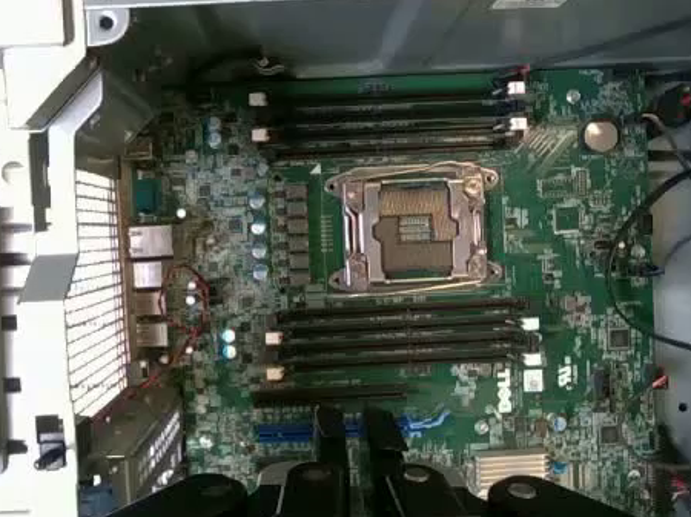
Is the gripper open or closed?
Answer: The gripper is slightly open, with a narrow gap between its fingers.
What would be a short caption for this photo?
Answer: Robot gripper over a green Dell motherboard
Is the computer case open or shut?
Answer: The case is open, so the parts inside can be seen.
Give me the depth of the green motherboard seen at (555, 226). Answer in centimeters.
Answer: 36.7 cm
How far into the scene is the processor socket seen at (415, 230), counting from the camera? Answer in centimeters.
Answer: 36.0 cm
